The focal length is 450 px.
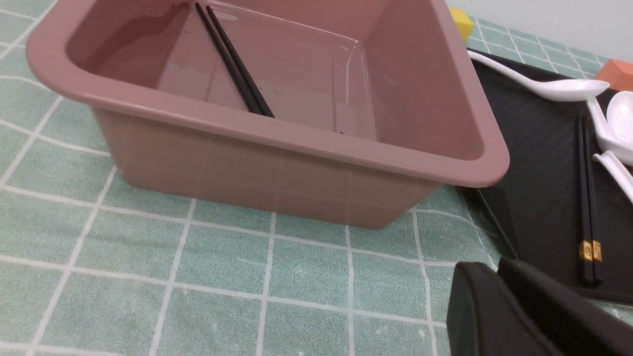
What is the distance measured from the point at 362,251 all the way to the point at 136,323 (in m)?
0.13

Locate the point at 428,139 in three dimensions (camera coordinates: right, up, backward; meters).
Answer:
(0.069, 0.028, -0.283)

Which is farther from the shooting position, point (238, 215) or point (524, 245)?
point (524, 245)

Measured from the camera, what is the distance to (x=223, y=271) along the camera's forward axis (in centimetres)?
23.3

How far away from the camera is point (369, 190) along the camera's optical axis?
0.23m

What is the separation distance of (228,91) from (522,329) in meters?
0.29

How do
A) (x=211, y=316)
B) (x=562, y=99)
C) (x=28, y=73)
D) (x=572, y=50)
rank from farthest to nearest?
(x=572, y=50) → (x=562, y=99) → (x=28, y=73) → (x=211, y=316)

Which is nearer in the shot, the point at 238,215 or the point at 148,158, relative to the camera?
the point at 148,158

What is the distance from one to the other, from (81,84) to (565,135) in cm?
42.6

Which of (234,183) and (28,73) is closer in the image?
(234,183)

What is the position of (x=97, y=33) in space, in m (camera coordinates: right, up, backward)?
(-0.106, 0.072, -0.215)

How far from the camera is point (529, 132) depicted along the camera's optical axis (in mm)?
423

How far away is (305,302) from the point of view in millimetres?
235

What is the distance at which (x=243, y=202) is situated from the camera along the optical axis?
0.842 ft

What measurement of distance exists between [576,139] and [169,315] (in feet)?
1.34

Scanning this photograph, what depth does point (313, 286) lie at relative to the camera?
0.796 feet

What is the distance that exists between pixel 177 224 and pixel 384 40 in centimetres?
25.5

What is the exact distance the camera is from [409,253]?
0.28m

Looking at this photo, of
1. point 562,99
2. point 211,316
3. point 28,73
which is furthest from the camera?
point 562,99

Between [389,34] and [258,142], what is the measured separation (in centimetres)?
25.1

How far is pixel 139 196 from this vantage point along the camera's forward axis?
0.25 metres

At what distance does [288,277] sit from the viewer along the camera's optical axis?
0.793ft

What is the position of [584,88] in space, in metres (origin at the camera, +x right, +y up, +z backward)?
(0.278, 0.099, -0.470)
